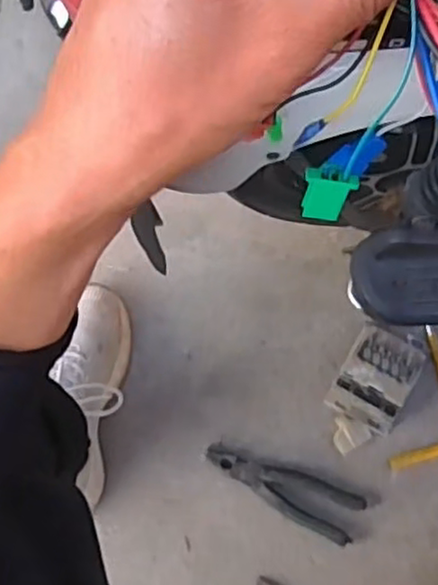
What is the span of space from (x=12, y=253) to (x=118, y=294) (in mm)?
633

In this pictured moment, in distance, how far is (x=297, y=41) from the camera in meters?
0.185

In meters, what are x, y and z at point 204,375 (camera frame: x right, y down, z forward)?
(-0.017, 0.100, 0.829)

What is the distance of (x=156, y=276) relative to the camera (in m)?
0.864

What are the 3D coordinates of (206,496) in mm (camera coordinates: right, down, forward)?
(-14, 235, 804)

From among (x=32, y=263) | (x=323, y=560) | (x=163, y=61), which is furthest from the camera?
(x=323, y=560)

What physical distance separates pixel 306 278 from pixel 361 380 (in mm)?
146

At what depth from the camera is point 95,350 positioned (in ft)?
2.632

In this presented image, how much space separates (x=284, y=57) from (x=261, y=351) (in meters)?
0.660

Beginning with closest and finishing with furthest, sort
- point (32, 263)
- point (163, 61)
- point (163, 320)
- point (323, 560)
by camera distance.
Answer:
1. point (163, 61)
2. point (32, 263)
3. point (323, 560)
4. point (163, 320)

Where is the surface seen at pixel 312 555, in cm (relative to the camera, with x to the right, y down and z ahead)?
(10.6, 29.5, 77.5)

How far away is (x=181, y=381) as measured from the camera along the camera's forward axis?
0.829 m

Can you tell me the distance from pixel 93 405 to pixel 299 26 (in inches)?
25.78

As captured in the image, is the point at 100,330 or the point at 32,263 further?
the point at 100,330

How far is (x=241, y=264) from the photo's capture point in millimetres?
852

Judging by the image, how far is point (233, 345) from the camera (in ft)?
2.738

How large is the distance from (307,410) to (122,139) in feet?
2.152

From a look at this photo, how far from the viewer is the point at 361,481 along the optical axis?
779mm

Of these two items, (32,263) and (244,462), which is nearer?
(32,263)

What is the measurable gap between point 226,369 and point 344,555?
24.9 cm

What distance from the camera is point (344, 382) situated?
0.773 metres

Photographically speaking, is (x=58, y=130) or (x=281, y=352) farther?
(x=281, y=352)

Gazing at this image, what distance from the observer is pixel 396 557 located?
2.501 ft
